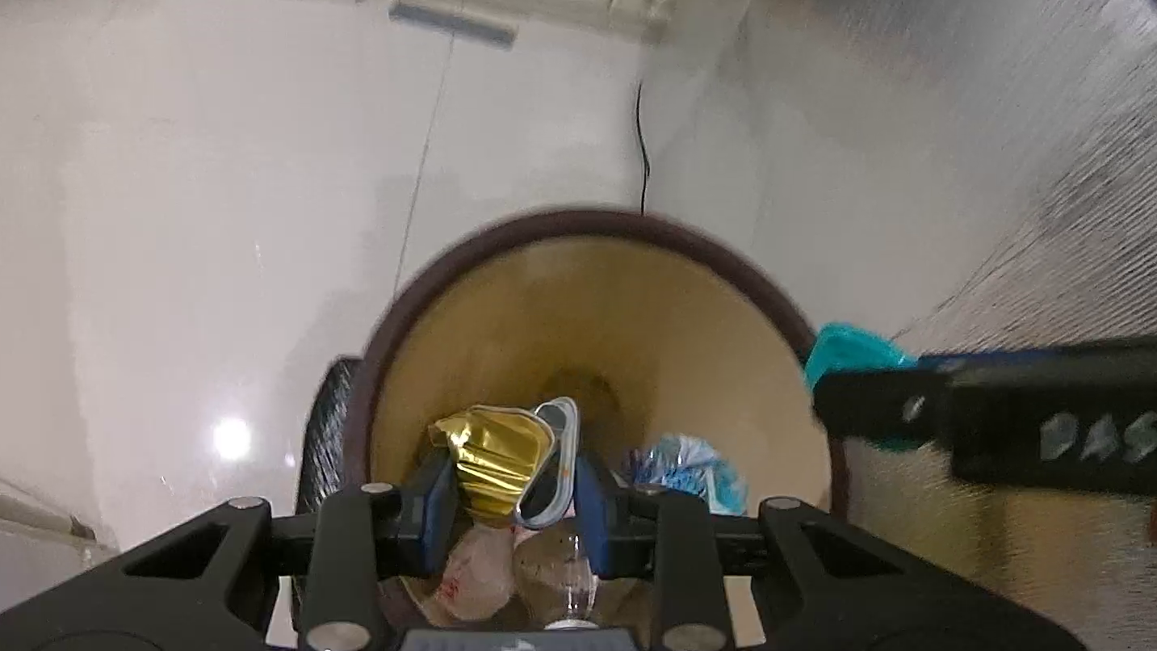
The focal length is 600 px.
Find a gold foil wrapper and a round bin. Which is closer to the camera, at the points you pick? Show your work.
Gold foil wrapper: at (501, 449), depth ≈ 14.8 cm
Round bin: at (694, 340), depth ≈ 36.3 cm
Depths: 14.8 < 36.3
Answer: gold foil wrapper
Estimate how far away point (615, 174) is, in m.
0.982
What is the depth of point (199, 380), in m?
0.730
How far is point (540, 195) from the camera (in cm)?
94.0
